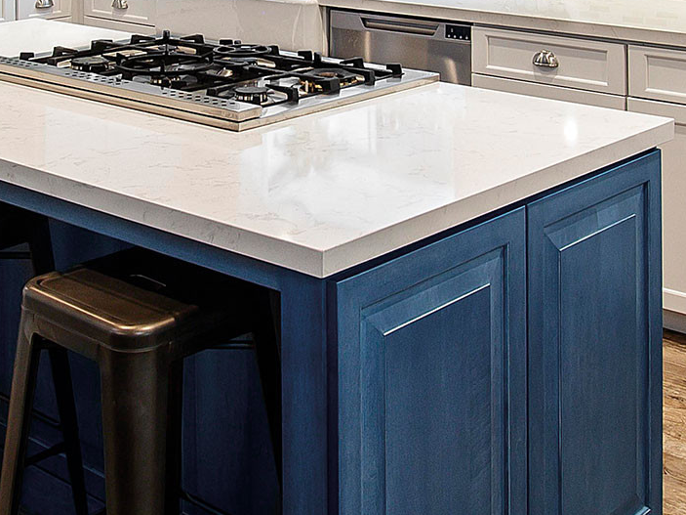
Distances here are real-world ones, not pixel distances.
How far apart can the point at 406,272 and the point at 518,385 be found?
15.3 inches

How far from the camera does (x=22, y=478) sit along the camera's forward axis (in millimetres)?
2413

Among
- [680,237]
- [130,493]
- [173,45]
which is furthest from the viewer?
[680,237]

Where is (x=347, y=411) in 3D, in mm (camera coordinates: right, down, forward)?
(3, 208, 1922)

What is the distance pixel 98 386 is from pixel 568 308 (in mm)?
941

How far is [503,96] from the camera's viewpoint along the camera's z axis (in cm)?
293

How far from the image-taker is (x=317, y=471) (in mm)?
1939

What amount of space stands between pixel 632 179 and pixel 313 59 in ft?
2.87

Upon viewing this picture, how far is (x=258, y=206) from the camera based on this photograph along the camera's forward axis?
80.0 inches

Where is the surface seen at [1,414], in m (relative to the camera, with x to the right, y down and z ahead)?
(-0.76, 0.35, 3.06)

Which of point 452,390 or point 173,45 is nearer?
point 452,390

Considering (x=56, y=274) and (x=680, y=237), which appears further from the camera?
(x=680, y=237)

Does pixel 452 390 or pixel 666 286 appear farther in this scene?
pixel 666 286

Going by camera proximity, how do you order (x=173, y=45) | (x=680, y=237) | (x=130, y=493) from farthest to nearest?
(x=680, y=237) > (x=173, y=45) > (x=130, y=493)

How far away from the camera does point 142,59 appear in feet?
10.1

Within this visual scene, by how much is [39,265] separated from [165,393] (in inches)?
26.8

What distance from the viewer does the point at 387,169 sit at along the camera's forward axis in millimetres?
2269

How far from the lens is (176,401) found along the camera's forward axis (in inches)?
80.5

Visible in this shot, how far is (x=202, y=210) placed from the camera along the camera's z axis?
2.01 m

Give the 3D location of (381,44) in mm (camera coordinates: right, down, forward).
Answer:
(125, -719, 4645)

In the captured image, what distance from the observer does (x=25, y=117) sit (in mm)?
2638

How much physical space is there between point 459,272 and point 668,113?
2023 millimetres

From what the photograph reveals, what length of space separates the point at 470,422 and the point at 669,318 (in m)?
2.19
